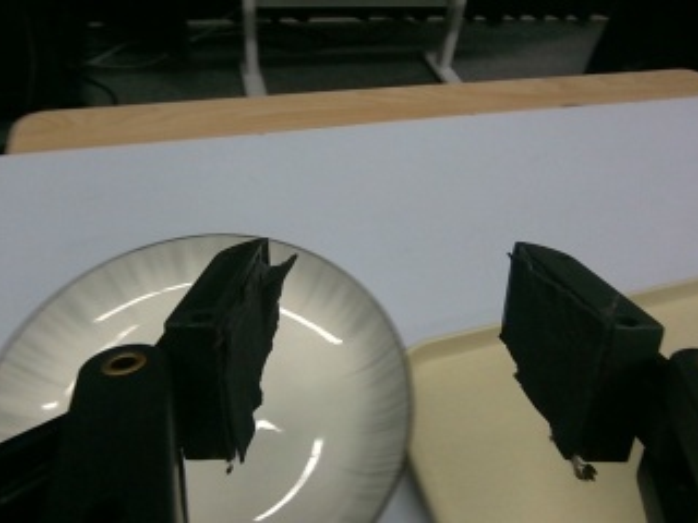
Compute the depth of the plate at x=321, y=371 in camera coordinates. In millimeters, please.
That's 240 mm.

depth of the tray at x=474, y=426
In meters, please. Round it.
The tray at x=474, y=426 sits about 0.23 m away.

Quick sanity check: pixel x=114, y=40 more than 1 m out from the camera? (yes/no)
Yes.

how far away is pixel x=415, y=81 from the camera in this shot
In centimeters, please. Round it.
175 cm or so.

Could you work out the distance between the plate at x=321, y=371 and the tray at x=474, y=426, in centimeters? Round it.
Around 8 cm, point to point.

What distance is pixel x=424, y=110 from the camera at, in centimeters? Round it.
Depth: 48 cm.

